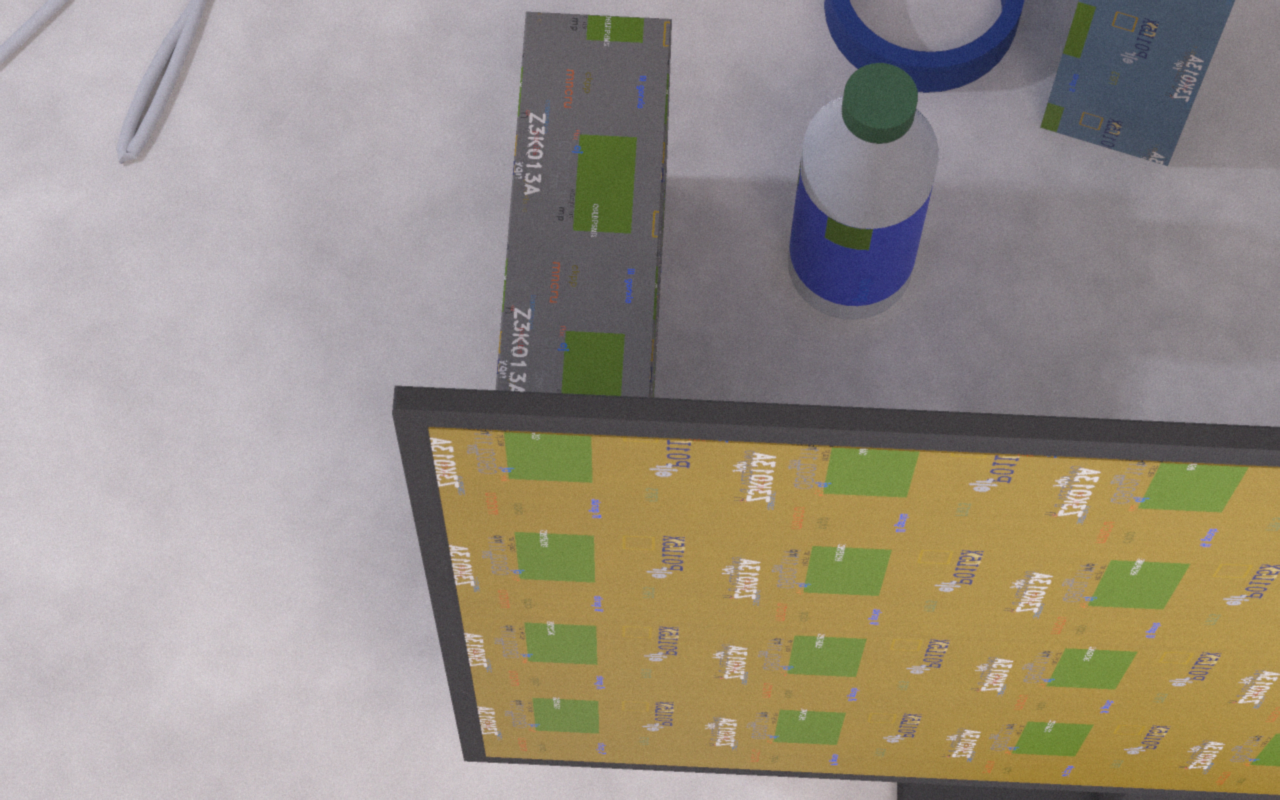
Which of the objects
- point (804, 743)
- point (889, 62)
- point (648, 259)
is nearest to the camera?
point (804, 743)

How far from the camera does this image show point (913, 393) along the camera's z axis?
1.211m

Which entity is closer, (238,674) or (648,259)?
(648,259)

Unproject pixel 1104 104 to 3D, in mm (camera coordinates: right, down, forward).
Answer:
(210, -133, 1224)

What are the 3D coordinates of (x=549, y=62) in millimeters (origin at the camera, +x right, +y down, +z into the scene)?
(-37, -138, 1108)

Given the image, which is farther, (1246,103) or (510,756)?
(1246,103)

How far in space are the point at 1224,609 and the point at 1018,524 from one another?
9.7cm

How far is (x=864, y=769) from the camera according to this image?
39.63 inches

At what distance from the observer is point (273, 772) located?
114.4 cm

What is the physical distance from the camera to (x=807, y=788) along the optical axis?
44.98 inches

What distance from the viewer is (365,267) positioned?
1233 millimetres

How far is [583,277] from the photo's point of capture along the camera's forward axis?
1071 mm

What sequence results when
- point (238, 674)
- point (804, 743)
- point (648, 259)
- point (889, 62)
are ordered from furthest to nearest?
1. point (889, 62)
2. point (238, 674)
3. point (648, 259)
4. point (804, 743)

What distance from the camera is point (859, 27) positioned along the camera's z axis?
125.5 cm

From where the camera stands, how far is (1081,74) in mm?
1208

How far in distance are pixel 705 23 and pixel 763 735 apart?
433mm

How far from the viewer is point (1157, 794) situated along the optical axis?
3.353 feet

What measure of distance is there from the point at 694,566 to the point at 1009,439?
135 millimetres

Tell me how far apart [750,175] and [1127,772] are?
37.6 cm

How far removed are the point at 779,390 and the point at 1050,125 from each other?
7.21 inches

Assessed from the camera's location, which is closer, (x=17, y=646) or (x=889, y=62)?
(x=17, y=646)

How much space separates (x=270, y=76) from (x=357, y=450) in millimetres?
194

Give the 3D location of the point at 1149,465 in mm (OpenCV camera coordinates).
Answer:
(133, 17, 708)
